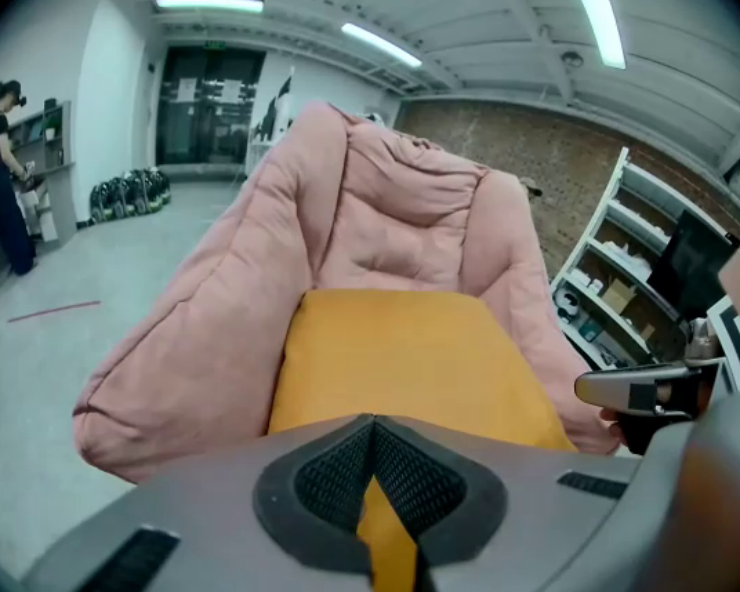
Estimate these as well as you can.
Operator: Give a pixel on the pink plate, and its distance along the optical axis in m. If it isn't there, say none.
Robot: none
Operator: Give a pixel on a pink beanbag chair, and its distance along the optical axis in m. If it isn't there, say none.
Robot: (383,211), 0.489 m
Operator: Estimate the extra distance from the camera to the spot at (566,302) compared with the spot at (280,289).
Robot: It's 1.490 m deeper.
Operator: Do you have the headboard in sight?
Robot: No.
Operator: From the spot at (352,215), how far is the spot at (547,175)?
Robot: Somewhere around 3.181 m.
